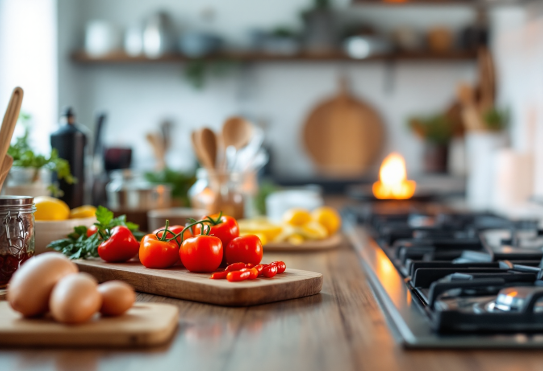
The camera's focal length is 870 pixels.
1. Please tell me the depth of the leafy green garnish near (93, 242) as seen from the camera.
114.1 cm
